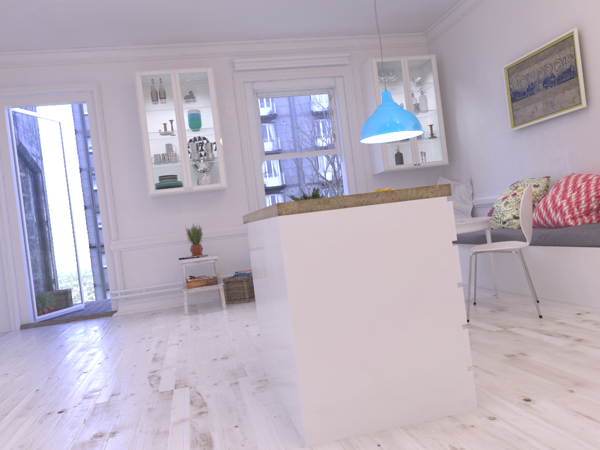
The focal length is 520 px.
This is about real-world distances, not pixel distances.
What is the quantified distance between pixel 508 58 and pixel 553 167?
3.93 ft

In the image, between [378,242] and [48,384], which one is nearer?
[378,242]

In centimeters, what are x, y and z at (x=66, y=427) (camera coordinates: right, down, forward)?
(-102, 89, 228)

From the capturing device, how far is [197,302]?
582 cm

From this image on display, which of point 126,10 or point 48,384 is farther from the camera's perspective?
point 126,10

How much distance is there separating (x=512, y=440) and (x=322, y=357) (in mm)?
654

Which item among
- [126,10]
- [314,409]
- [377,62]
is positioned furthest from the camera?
[377,62]

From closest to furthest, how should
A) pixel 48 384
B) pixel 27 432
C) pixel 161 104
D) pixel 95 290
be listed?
pixel 27 432 → pixel 48 384 → pixel 161 104 → pixel 95 290

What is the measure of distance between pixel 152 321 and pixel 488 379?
353 cm

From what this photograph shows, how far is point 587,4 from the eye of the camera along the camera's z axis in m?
4.03

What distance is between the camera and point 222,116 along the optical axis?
599 centimetres

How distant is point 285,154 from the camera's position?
6280mm

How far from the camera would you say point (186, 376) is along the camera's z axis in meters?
2.86

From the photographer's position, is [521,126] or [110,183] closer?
[521,126]

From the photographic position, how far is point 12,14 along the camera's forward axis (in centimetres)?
465

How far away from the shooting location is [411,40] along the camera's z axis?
649 centimetres

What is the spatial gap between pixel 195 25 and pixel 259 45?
0.91 metres

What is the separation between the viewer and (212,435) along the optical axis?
198cm

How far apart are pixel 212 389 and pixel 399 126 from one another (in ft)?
8.79

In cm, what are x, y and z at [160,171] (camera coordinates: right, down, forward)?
(-147, -56, 545)

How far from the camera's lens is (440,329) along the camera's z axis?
1.90m

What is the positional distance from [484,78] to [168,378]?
442cm

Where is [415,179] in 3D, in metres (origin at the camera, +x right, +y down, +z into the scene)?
(1.44, -0.57, 6.48)
